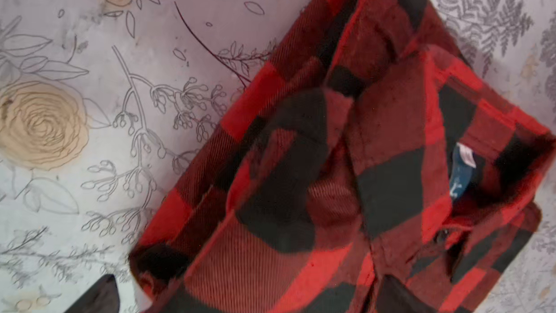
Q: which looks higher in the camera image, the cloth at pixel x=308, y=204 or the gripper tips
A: The cloth at pixel x=308, y=204
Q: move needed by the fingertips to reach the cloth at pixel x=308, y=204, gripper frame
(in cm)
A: Right by 2.3 cm, then up by 0.9 cm, then forward by 2.5 cm
